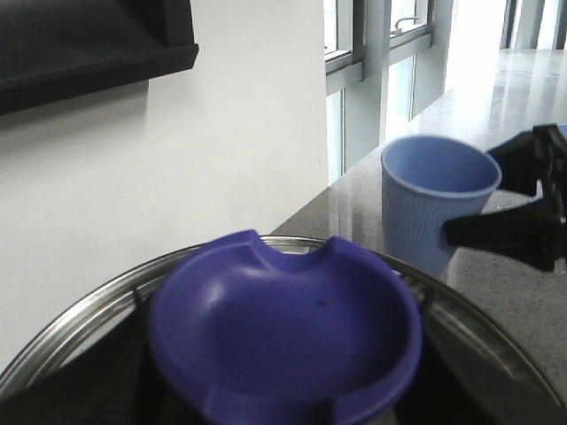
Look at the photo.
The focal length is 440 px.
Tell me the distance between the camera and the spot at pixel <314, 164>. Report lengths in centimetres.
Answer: 80.1 centimeters
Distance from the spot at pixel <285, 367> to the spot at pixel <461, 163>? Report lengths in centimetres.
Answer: 31.7 centimeters
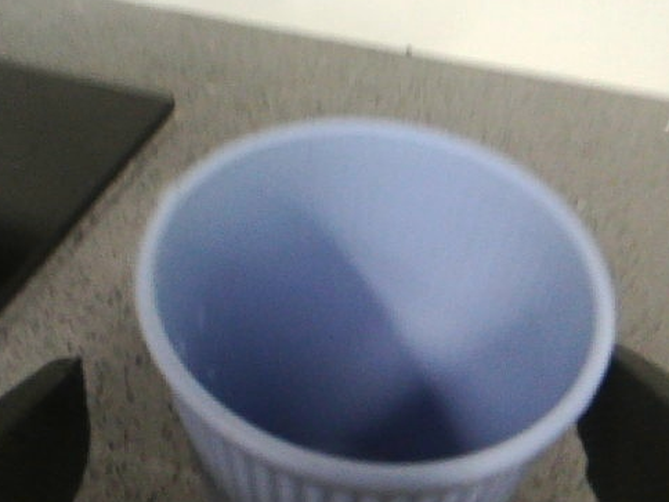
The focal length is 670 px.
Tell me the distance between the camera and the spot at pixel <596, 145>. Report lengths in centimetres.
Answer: 35.1 centimeters
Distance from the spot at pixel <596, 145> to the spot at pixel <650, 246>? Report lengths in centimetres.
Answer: 7.5 centimeters
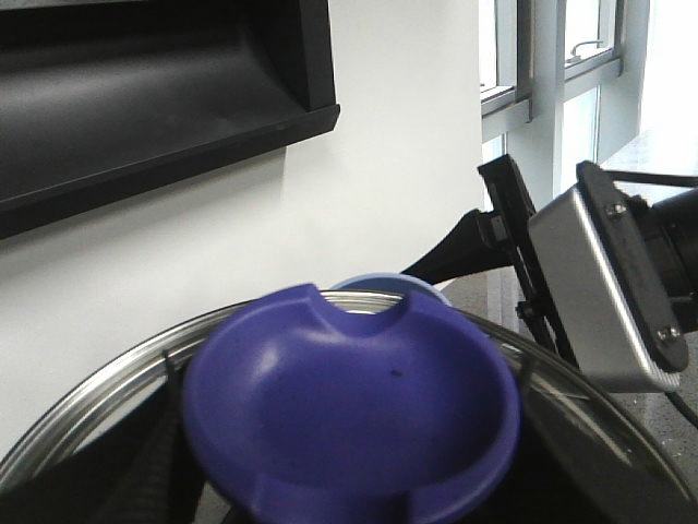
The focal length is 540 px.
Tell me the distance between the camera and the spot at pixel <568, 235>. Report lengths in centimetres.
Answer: 20.2 centimeters
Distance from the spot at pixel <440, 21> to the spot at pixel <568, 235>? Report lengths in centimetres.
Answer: 54.1 centimeters
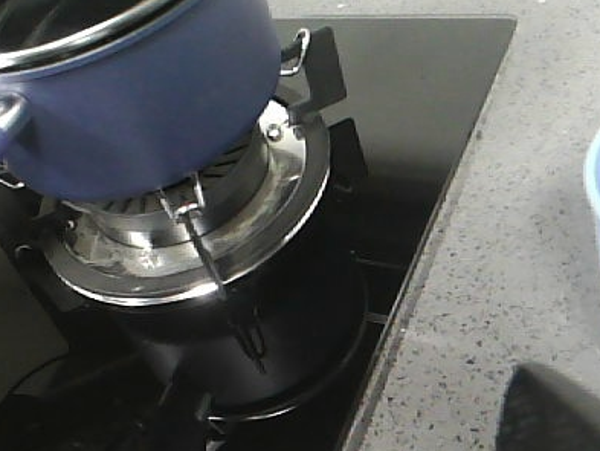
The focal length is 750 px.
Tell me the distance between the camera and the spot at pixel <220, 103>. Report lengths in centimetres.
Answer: 33.2 centimeters
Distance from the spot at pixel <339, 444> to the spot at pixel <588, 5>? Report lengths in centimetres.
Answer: 31.3 centimeters
